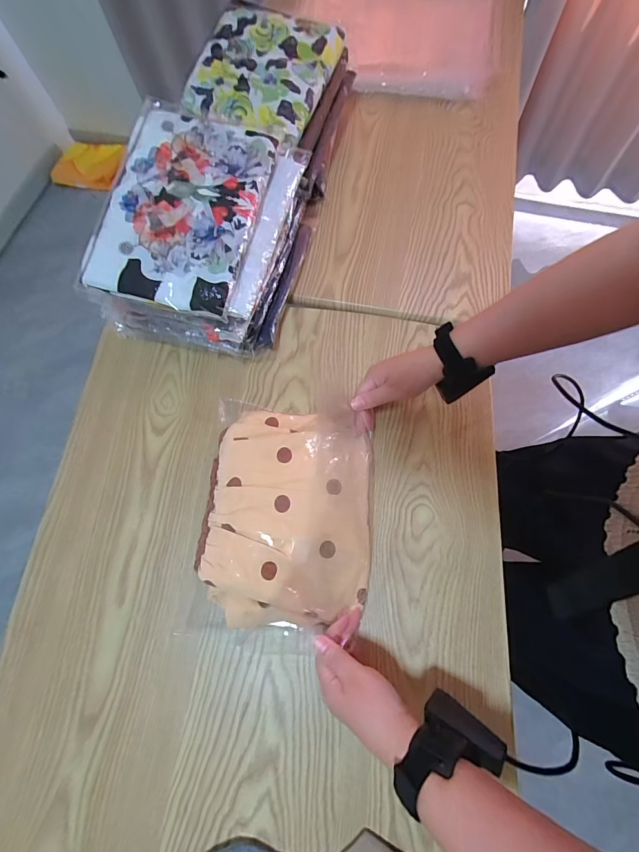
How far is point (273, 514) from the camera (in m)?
0.410
